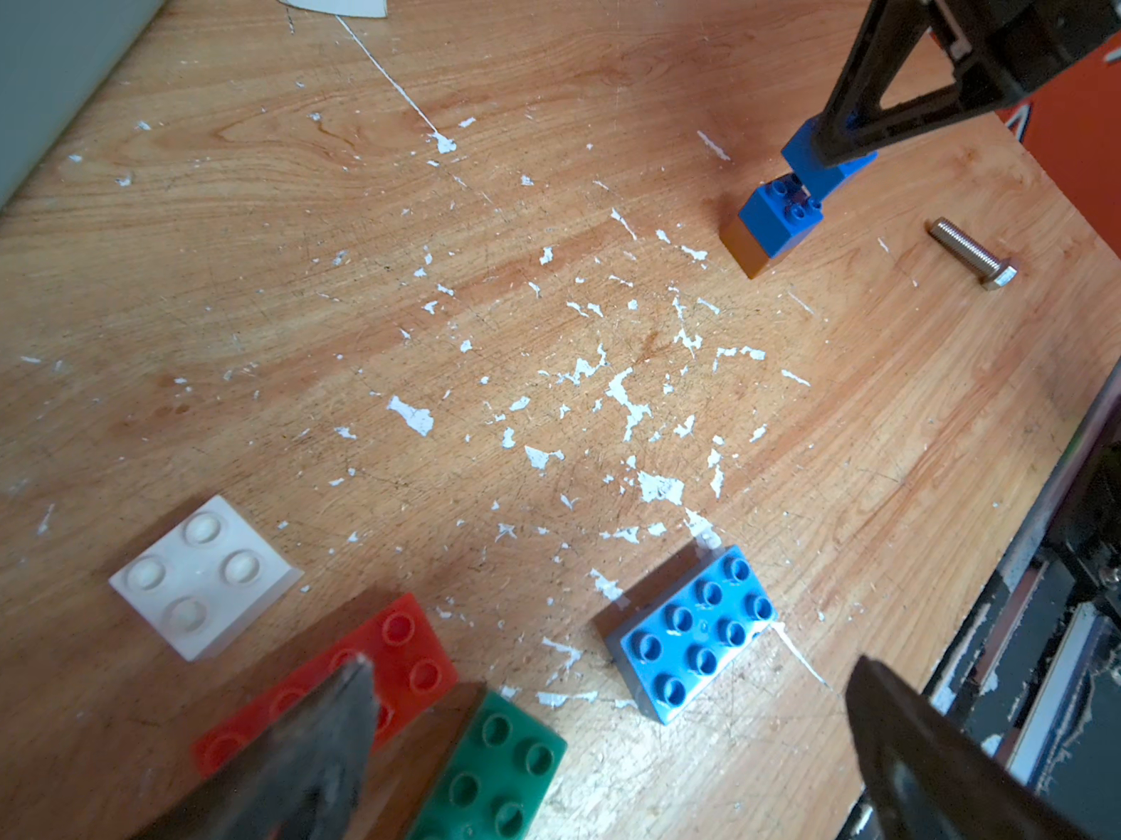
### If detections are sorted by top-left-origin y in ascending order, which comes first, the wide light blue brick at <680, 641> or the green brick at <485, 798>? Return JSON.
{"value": "the wide light blue brick"}

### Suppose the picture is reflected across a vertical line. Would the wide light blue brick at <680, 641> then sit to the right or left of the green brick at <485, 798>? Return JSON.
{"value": "left"}

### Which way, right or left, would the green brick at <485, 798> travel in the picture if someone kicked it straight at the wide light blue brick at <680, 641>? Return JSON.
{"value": "right"}

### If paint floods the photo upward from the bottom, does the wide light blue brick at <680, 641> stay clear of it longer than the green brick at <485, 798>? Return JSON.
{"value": "yes"}

